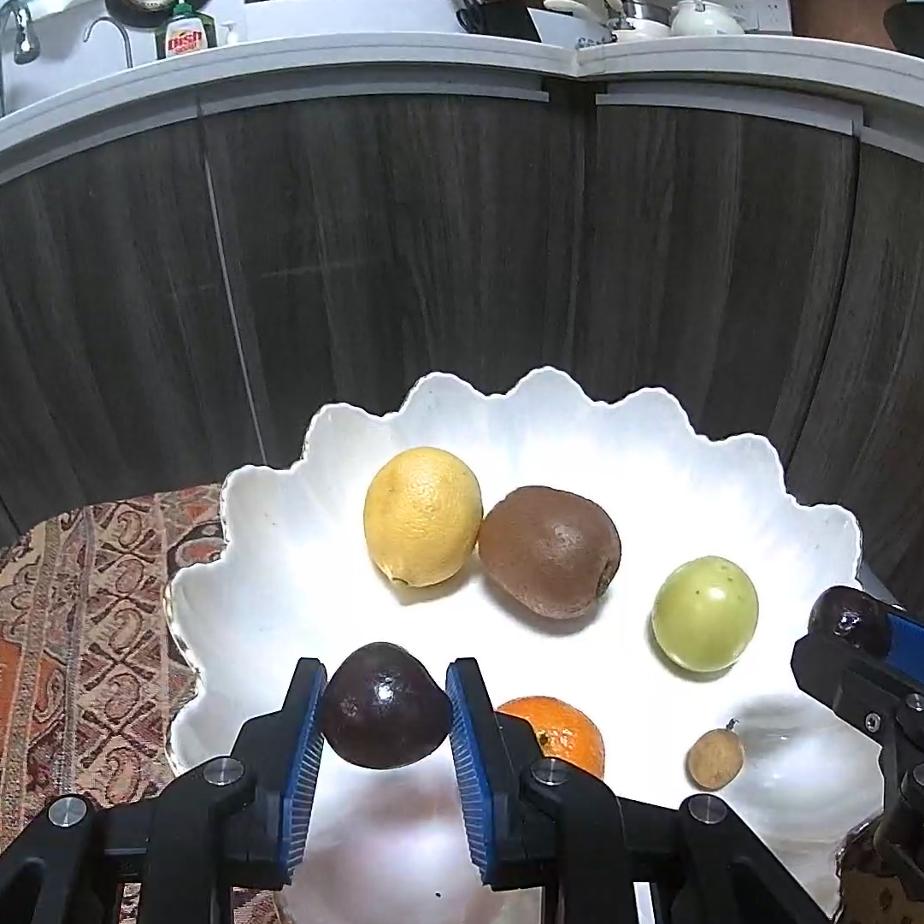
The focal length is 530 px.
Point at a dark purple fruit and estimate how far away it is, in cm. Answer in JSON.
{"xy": [385, 704], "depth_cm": 10.1}
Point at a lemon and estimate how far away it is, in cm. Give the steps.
Position in the image: (422, 515)
Endpoints: (404, 585), (439, 449)
Apparent size = √((439 − 404)² + (585 − 449)²) = 140 px
Real size ≈ 6.1 cm
Distance from the camera = focal length × real size / apparent size = 530 × 6.1 / 140 = 23.1 cm
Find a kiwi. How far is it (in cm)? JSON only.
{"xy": [550, 552], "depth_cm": 19.8}
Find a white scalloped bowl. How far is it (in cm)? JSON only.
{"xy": [564, 410], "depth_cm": 26.7}
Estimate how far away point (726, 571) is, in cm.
17.9
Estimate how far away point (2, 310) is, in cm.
45.1
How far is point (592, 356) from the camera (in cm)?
62.3
